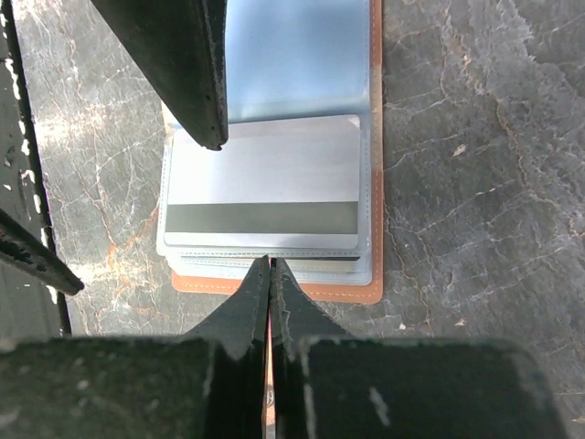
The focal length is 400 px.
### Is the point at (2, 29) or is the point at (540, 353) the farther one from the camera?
point at (2, 29)

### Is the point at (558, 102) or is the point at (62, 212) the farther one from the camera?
point at (62, 212)

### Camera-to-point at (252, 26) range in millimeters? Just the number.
163

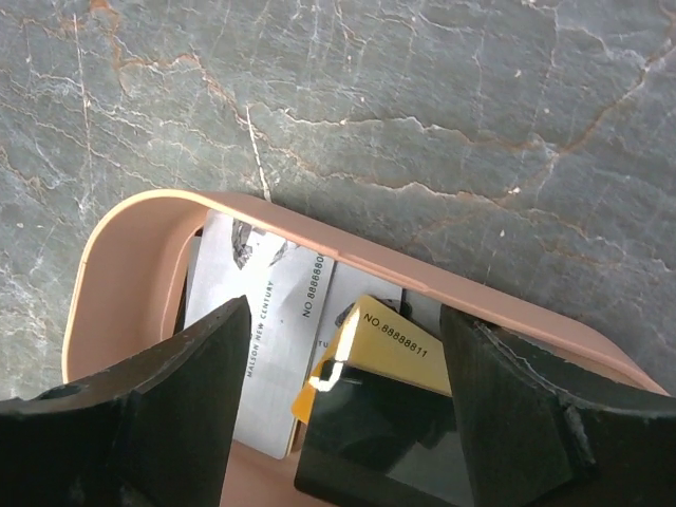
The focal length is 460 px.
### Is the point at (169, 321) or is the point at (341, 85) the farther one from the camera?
point at (169, 321)

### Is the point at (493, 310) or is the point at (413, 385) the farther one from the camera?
point at (413, 385)

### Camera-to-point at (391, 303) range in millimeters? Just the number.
156

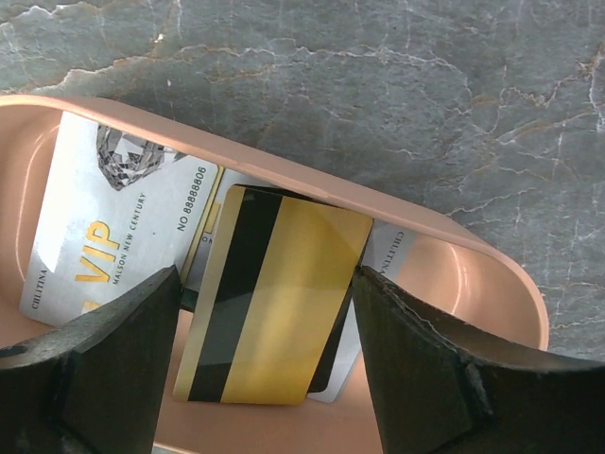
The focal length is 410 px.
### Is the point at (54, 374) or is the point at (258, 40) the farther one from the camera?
point at (258, 40)

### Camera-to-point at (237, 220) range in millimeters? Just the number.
130

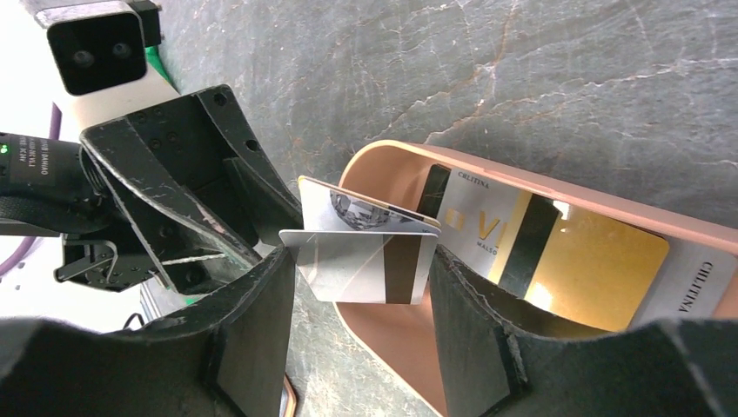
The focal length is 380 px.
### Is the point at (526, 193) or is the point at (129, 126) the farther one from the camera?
point at (129, 126)

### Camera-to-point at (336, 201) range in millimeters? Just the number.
136

